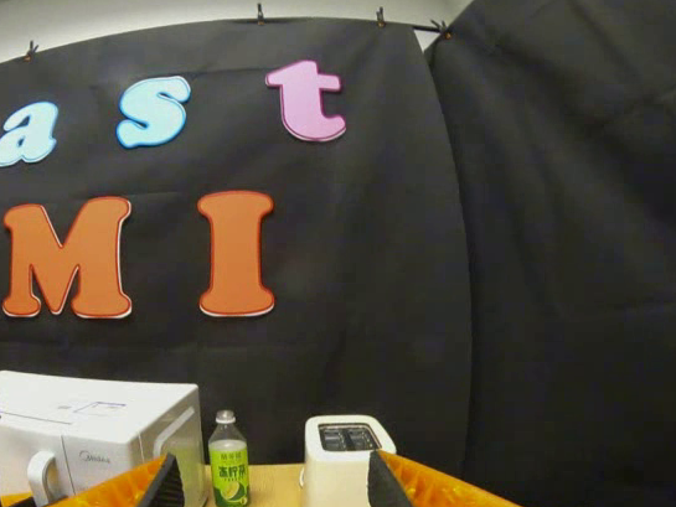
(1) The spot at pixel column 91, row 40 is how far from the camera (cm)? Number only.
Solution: 87.4
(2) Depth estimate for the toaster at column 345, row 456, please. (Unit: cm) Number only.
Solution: 44.8
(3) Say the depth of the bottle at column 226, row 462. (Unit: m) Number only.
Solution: 0.507
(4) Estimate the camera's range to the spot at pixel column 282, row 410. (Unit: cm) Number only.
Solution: 78.1
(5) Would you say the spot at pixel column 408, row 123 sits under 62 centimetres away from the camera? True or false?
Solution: false
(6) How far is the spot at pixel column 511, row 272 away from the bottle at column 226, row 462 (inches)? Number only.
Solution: 27.5
